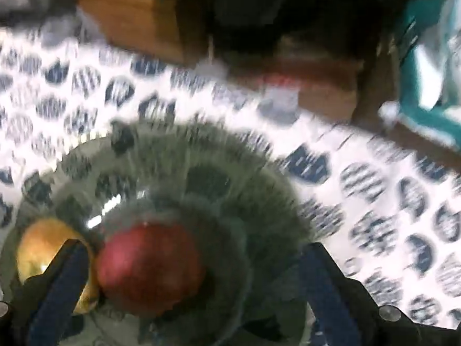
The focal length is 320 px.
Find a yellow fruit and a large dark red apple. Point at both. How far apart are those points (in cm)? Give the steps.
Yellow fruit: pixel (44, 238), depth ~ 21.5 cm
Large dark red apple: pixel (149, 266), depth ~ 19.5 cm
Difference in the image plane ~ 8.1 cm
Depth difference = 21.5 - 19.5 = 2.0 cm
Total distance = sqrt(difference in the image plane**2 + depth difference**2) = sqrt(8.1**2 + 2.0**2) = 8.3 cm
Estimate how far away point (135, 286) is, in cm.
19.3
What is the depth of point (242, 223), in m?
0.261
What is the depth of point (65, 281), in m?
0.093
